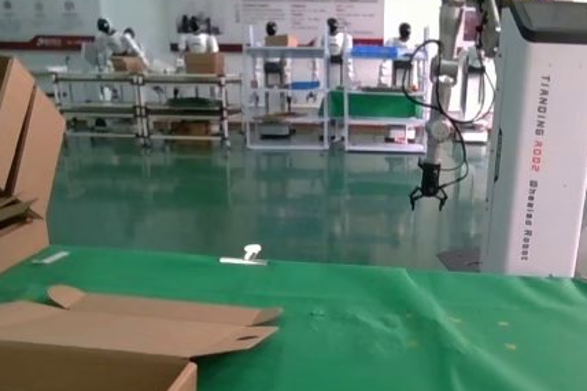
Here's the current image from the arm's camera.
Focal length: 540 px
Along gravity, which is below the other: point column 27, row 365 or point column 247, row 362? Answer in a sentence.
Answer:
It's point column 247, row 362.
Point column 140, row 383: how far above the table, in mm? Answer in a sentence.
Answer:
It's 25 millimetres up.
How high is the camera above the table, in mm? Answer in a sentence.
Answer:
The camera is at 298 millimetres.
